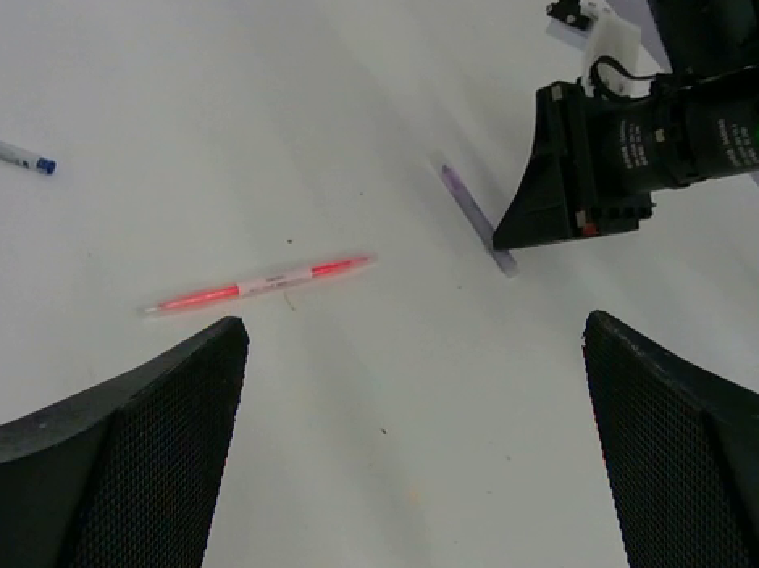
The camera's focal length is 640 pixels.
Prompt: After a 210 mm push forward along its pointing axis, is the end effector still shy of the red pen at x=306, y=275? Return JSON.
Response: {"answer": false}

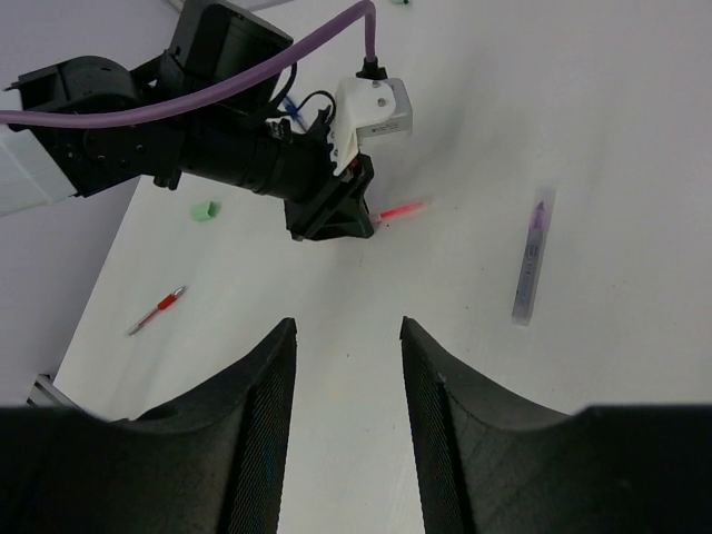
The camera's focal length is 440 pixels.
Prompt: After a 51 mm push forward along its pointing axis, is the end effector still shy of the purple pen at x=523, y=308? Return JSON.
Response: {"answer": true}

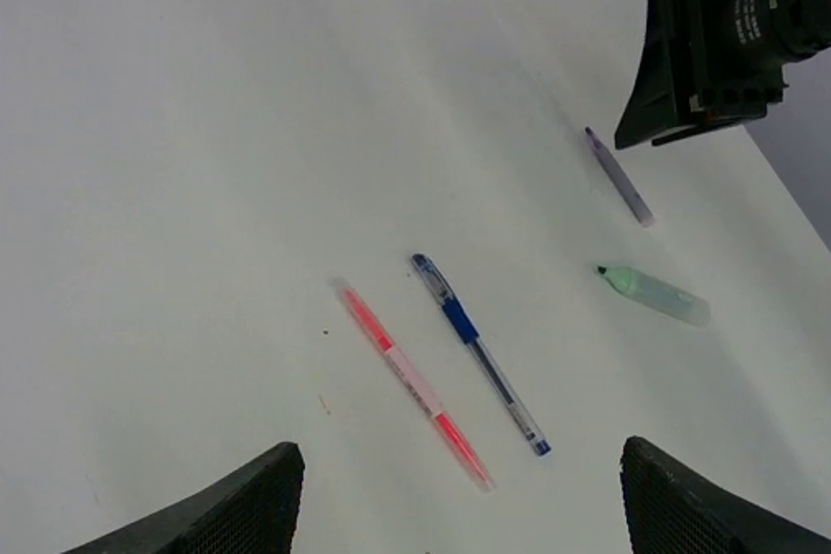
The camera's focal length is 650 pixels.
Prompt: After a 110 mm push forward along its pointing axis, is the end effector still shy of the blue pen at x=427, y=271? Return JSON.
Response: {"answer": true}

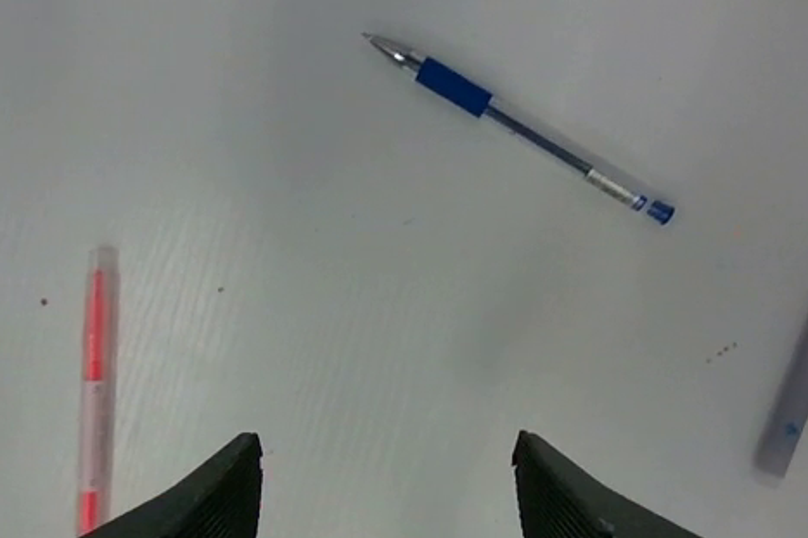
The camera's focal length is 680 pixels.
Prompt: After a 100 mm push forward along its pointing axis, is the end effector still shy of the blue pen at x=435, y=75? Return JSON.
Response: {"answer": true}

